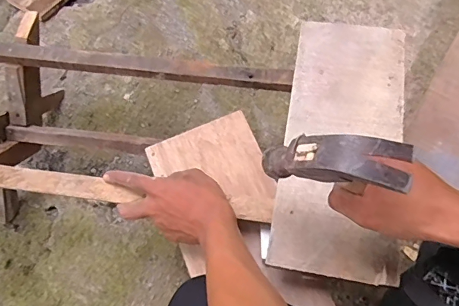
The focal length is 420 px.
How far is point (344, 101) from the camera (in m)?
0.522
